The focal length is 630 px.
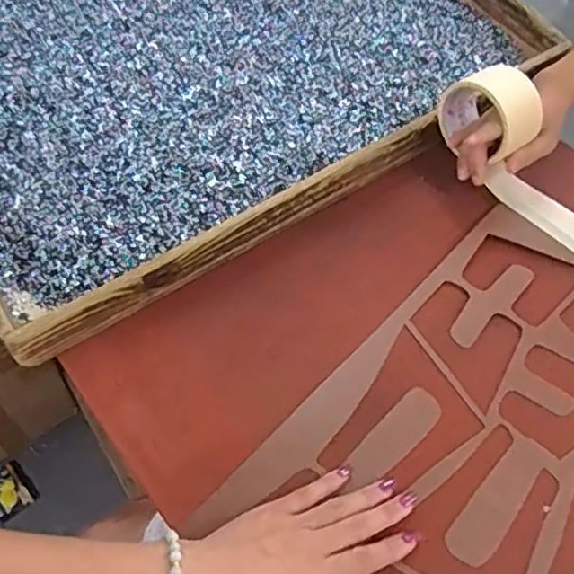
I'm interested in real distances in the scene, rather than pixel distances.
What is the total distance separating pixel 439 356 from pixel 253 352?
16.9 centimetres

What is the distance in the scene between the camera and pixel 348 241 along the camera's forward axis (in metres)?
0.630

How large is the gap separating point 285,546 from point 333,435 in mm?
105

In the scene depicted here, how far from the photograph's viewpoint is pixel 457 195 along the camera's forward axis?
661 mm

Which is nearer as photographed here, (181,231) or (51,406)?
(181,231)

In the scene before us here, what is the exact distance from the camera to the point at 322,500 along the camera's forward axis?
1.591ft

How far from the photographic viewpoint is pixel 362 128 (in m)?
0.687

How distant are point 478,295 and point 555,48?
1.156 feet

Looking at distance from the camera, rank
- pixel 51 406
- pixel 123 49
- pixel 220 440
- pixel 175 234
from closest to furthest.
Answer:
pixel 220 440, pixel 175 234, pixel 123 49, pixel 51 406

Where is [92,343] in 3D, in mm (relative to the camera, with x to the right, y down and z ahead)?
(-174, 50, 556)

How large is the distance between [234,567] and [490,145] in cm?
45.3

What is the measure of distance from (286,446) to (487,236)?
29.9 centimetres

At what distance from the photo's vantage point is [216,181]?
2.058ft

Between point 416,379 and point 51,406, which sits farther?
point 51,406

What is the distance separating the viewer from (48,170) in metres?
0.619

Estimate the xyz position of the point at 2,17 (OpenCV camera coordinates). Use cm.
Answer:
(-35.0, -33.1, 74.5)

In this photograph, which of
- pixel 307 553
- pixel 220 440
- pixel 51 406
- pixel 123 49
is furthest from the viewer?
pixel 51 406

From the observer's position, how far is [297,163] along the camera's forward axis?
2.141 ft

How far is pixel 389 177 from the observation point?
2.253 feet

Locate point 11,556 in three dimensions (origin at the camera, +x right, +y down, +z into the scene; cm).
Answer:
(-17.6, 17.1, 40.3)

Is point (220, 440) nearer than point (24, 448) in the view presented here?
Yes

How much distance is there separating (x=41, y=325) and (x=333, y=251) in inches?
11.05

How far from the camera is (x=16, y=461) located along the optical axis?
3.800ft
